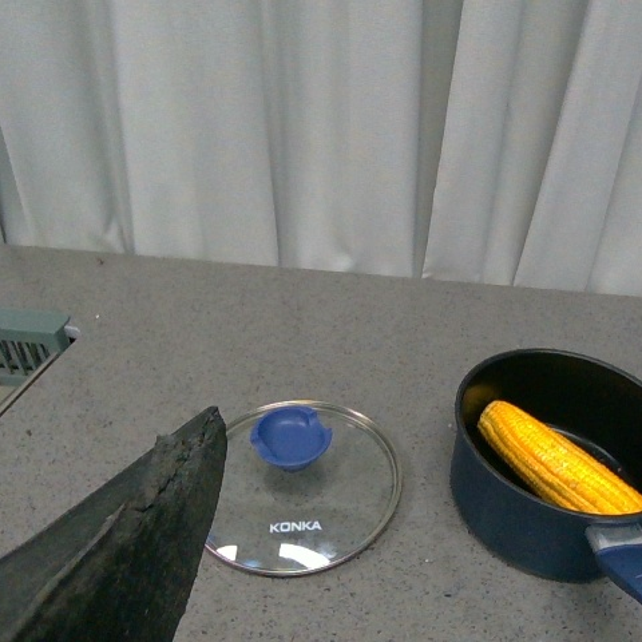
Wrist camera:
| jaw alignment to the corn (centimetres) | right by 10.3, down by 20.9 |
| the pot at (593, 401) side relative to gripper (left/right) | right |
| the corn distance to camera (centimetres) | 38.3 |
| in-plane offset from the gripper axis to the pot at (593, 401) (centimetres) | right by 15.9, down by 21.3 |
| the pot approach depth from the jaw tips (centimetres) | 28.2 |
